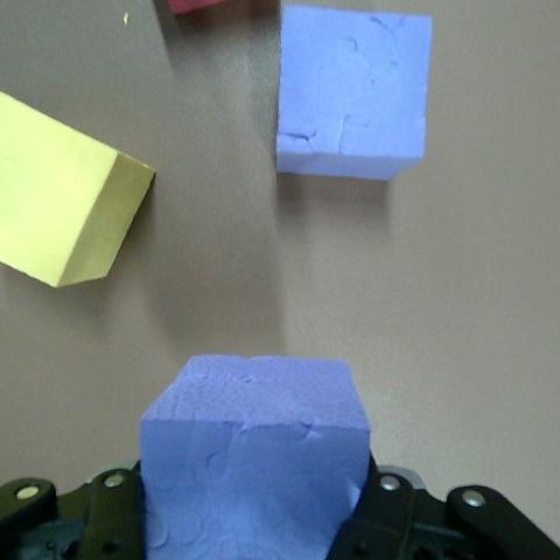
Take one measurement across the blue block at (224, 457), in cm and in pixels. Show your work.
Physical span ~ 5.7 cm
Endpoints: (141, 457), (368, 457)
Span in the image = 368 - 141 = 227 px
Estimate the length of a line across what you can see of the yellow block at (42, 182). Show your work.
Physical span ~ 6.2 cm
Endpoints: (4, 263), (69, 127)
Span in the image = sqrt((69 - 4)**2 + (263 - 127)**2) = 151 px
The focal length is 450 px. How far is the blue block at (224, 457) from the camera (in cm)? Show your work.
Distance from the camera = focal length * physical span / span in the image = 450 * 5.7 / 227 = 11.3 cm
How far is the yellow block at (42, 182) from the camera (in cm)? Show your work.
Distance from the camera = focal length * physical span / span in the image = 450 * 6.2 / 151 = 18.5 cm
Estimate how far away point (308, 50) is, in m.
0.185
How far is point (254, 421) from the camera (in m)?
0.111
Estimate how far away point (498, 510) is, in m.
0.102
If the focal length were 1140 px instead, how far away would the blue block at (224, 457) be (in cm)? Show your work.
Distance from the camera = focal length * physical span / span in the image = 1140 * 5.7 / 227 = 28.6 cm
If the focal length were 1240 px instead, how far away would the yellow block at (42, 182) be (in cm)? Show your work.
Distance from the camera = focal length * physical span / span in the image = 1240 * 6.2 / 151 = 50.9 cm
